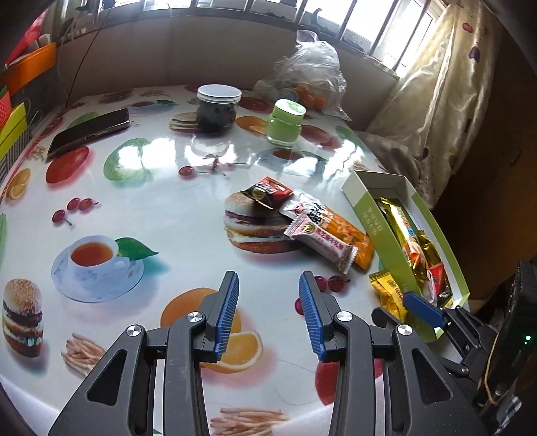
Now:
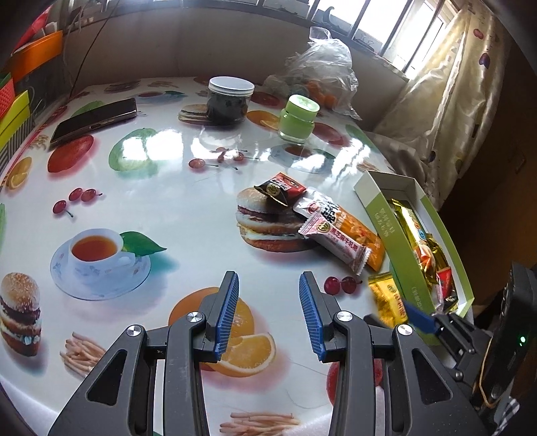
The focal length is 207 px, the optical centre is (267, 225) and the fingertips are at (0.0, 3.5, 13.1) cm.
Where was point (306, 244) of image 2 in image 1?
[292, 245]
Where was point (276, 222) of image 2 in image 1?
[262, 225]
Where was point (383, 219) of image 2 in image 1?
[371, 218]
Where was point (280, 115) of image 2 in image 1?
[268, 120]
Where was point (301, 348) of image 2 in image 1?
[288, 346]
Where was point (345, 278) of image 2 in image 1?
[332, 277]
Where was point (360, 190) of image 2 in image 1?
[348, 190]
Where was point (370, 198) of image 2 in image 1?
[357, 197]
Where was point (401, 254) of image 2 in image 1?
[389, 252]
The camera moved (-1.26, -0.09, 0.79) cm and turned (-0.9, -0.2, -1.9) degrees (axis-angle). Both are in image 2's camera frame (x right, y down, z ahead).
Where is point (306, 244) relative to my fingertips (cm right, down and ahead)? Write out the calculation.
Match in image 1: (292, 245)
Lens distortion: small
With the camera's turn undone = (292, 245) rotated by (0.9, 0.2, 1.9) degrees = (292, 243)
Parallax in x = 292 - 306 = -14 px
Pixels from centre = 292 - 267 = 25 px
Depth = (focal length × move right - pixels from centre × move ahead) / parallax = (207 × (-1.26) - 25 × 0.79) / (-14) = (-260.82 - 19.75) / (-14) = -280.57 / (-14) = 20.0 cm
Right of the camera = (x - centre x) × depth / focal length = (306 - 267) × 20.0 / 207 = 3.8 cm
Down from the camera = (y - centre y) × depth / focal length = (244 - 225) × 20.0 / 207 = 1.8 cm
From the fingertips = (right, down, depth) - fingertips = (3.8, 1.8, 20.0) - (0.0, 3.5, 13.1) = (3.8, -1.7, 6.9) cm
Between the fingers? no
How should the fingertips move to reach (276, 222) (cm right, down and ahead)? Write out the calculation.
Match in image 1: (262, 225)
Lens distortion: small
With the camera's turn undone = (262, 225) rotated by (0.9, 0.2, 1.9) degrees = (263, 222)
Parallax in x = 263 - 276 = -13 px
Pixels from centre = 263 - 267 = -4 px
Depth = (focal length × move right - pixels from centre × move ahead) / parallax = (207 × (-1.26) - (-4) × 0.79) / (-13) = (-260.82 - (-3.16)) / (-13) = -257.66 / (-13) = 19.8 cm
Right of the camera = (x - centre x) × depth / focal length = (276 - 267) × 19.8 / 207 = 0.9 cm
Down from the camera = (y - centre y) × depth / focal length = (222 - 225) × 19.8 / 207 = -0.3 cm
From the fingertips = (right, down, depth) - fingertips = (0.9, -0.3, 19.8) - (0.0, 3.5, 13.1) = (0.9, -3.8, 6.7) cm
Between the fingers? no
